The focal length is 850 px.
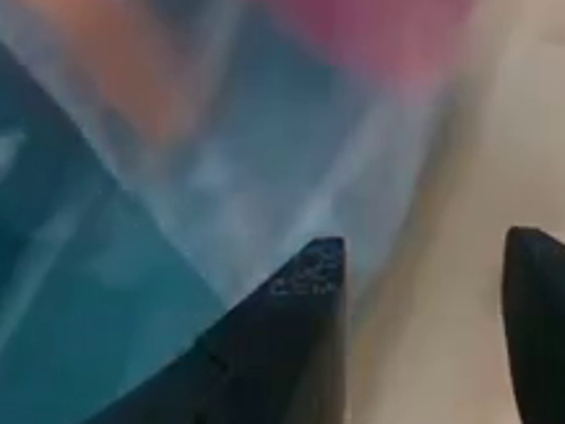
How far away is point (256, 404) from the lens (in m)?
0.06

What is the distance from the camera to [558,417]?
8.5 cm

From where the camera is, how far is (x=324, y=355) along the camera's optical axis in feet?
0.25

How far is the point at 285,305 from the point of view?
0.268 ft

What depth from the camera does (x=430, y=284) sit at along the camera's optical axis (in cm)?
32.5

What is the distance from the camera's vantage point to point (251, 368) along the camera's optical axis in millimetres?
69

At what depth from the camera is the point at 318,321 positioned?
78mm

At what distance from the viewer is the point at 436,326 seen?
1.040 ft

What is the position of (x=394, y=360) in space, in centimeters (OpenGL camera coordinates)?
(4.2, -5.5, -31.8)

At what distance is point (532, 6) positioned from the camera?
0.36 metres
